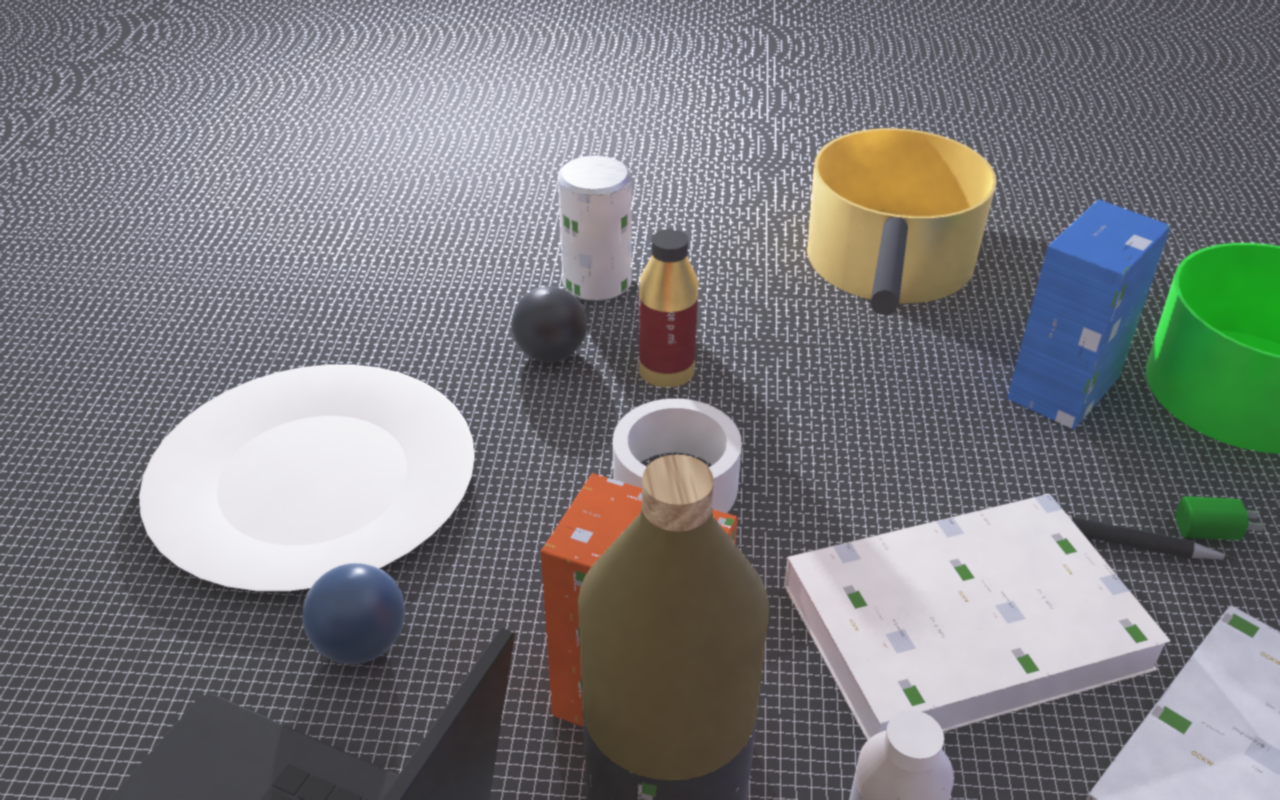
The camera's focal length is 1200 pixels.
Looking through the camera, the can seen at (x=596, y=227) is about 107.3 cm away.
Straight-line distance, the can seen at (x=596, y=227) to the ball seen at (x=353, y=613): 44.7 cm.
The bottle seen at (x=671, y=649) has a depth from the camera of 51.5 cm.
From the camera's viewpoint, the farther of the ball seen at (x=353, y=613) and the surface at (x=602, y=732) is the ball seen at (x=353, y=613).
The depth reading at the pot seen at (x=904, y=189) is 123.3 cm.
